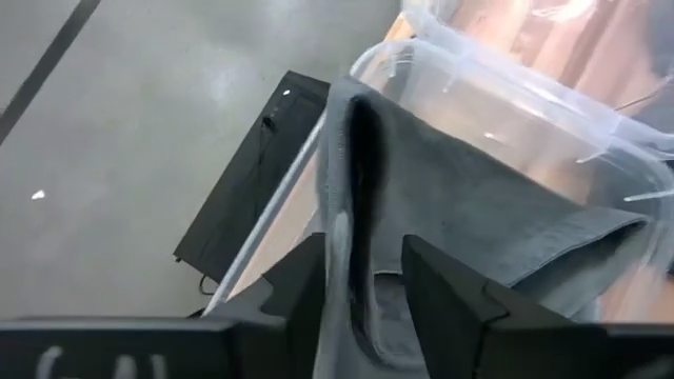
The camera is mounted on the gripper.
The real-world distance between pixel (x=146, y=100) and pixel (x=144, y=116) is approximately 0.06 meters.
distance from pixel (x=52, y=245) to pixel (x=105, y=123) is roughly 0.48 meters
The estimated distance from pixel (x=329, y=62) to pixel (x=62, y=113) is 1.03 meters.
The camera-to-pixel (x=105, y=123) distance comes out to 1.27 meters.
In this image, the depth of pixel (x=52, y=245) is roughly 1.23 meters.
